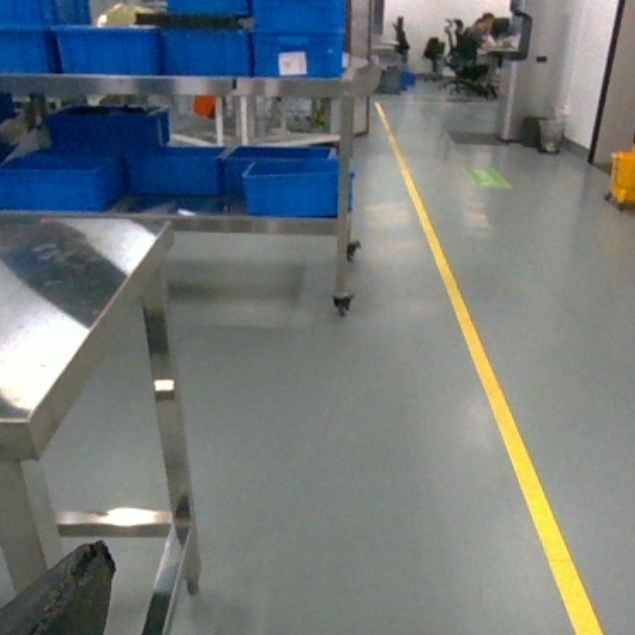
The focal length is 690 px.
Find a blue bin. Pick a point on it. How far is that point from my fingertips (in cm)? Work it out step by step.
Where the fingertips would meet: at (385, 573), depth ≈ 10.1 cm
Blue bin: at (195, 52), depth ≈ 251.7 cm
Ahead = object depth - fingertip depth = 251.7 - 10.1 = 241.6 cm
Right of the fingertips ≈ -48.0 cm
Down from the fingertips ≈ -136.9 cm
Total distance = √(ahead² + right² + down²) = √(241.6² + (-48.0)² + (-136.9)²) = 281.8 cm
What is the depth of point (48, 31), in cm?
242.8
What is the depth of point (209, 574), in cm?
150.5
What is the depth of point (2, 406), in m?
0.57
